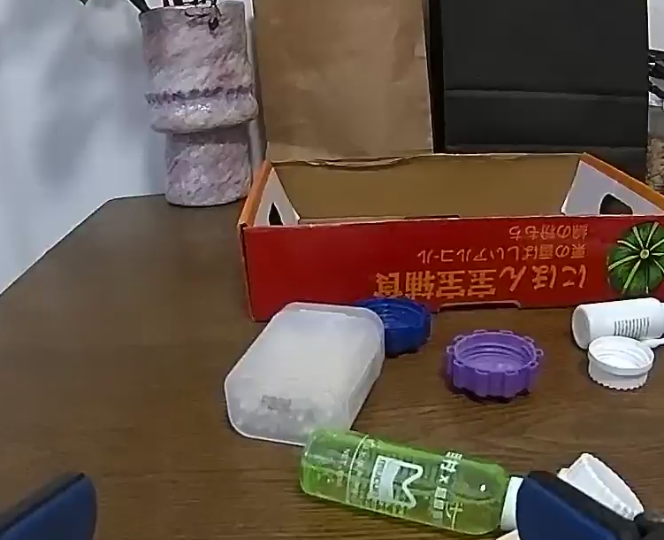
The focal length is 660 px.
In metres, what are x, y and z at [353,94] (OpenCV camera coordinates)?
(0.026, -0.212, 0.777)

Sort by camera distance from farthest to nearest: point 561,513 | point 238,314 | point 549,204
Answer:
1. point 549,204
2. point 238,314
3. point 561,513

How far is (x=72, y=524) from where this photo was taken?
11.4 cm

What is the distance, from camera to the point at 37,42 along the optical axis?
82.3cm

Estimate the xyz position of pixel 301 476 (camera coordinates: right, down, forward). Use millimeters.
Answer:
(-13, 90, 280)

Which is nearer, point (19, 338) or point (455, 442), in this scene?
point (455, 442)

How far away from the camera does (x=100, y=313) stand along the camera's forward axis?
1.644ft

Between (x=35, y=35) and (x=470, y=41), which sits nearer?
(x=470, y=41)

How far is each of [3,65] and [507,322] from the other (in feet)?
2.550

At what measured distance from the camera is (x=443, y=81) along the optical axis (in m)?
0.729

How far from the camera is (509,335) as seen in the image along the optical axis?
0.384 meters

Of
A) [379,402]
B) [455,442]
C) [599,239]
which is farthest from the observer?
[599,239]

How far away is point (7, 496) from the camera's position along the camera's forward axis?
0.953 ft

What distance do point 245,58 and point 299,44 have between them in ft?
0.230

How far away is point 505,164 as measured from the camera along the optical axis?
658mm

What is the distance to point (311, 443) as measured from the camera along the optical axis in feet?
0.930

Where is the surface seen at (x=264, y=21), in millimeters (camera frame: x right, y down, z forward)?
(-81, -311, 782)

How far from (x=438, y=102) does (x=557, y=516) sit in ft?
2.338

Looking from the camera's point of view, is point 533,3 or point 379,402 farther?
point 533,3

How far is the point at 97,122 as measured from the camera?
863 mm

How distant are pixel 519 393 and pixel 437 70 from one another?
0.504 m

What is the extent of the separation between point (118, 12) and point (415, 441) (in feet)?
2.384

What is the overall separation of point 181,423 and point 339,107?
1.717 ft
